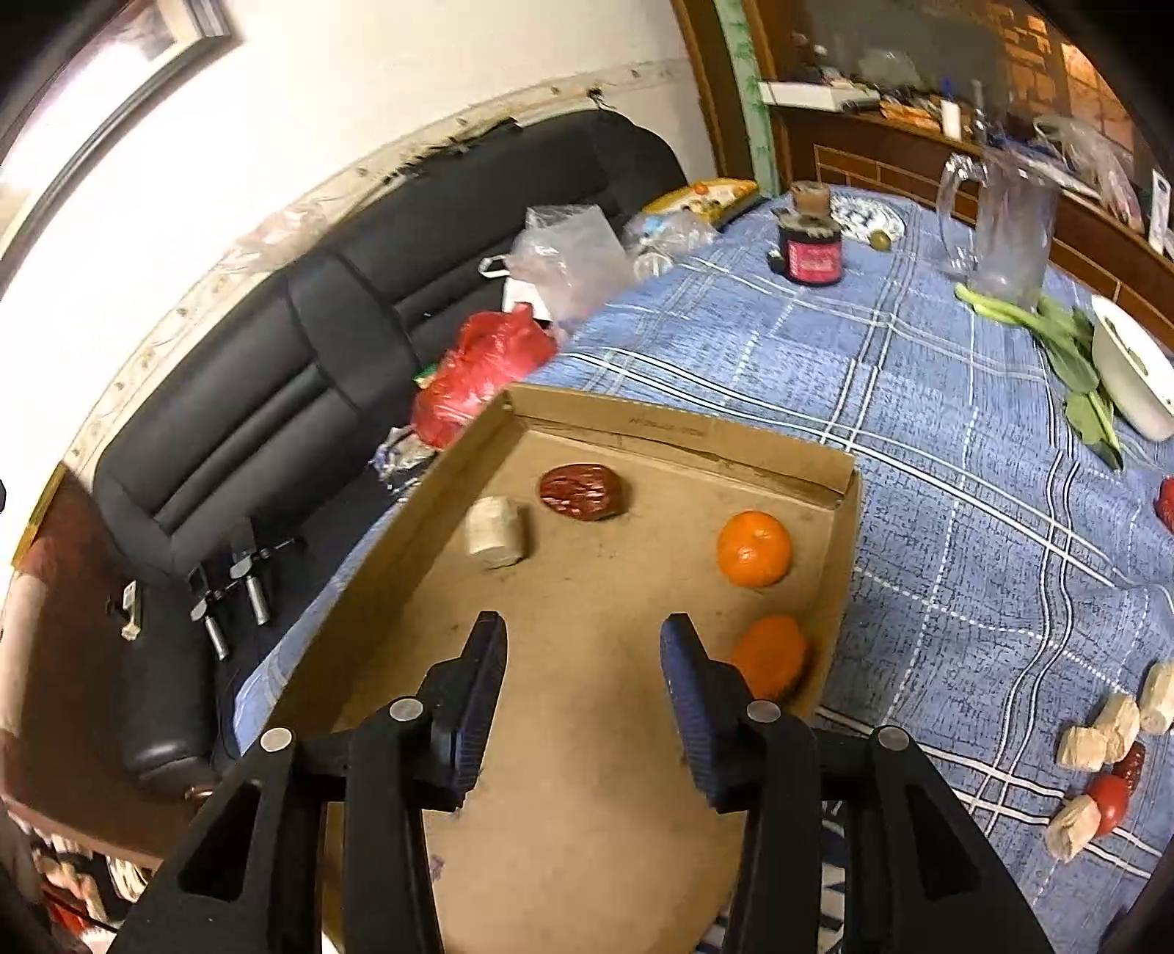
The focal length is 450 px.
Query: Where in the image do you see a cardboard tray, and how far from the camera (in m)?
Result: column 683, row 441, 0.23 m
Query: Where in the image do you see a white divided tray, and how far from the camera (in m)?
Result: This photo doesn't show any white divided tray.
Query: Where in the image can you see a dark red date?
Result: column 582, row 492
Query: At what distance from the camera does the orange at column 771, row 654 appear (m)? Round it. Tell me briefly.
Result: I'd say 0.15 m.
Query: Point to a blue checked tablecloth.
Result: column 918, row 412
